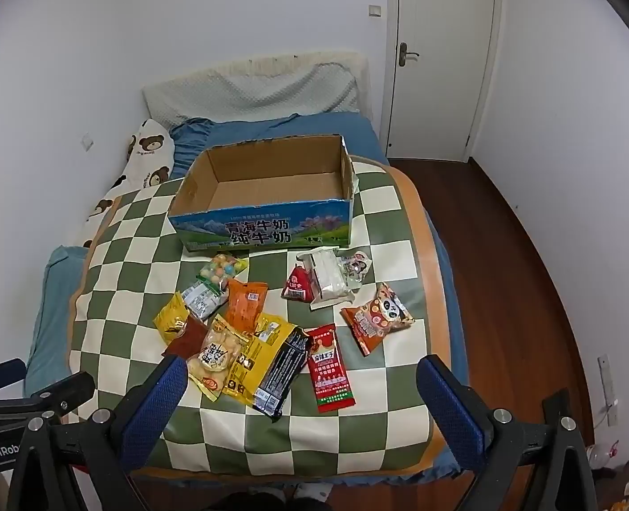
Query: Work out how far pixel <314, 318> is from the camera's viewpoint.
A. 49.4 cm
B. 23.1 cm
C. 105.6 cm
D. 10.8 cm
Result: A. 49.4 cm
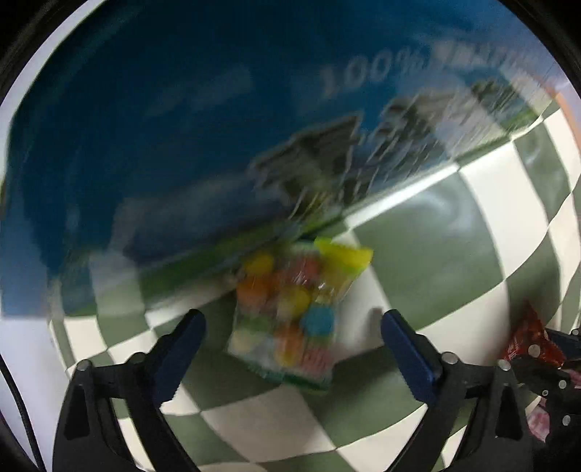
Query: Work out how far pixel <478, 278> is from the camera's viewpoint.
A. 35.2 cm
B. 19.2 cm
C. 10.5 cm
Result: C. 10.5 cm
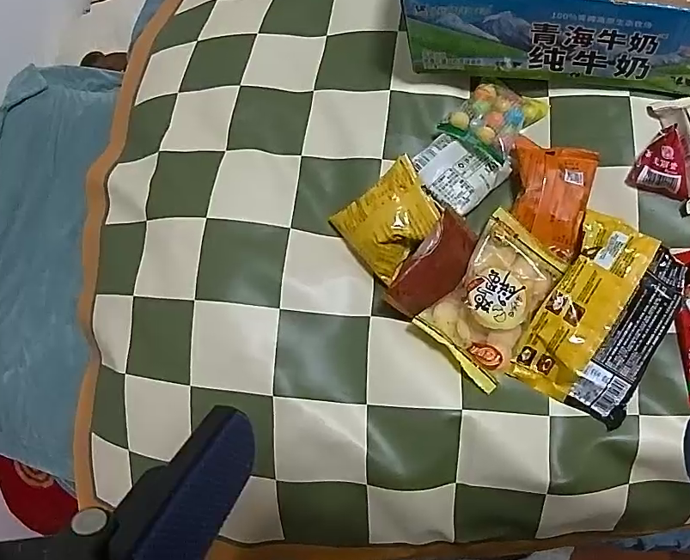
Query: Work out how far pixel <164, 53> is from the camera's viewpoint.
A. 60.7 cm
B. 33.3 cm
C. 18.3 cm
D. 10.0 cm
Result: A. 60.7 cm
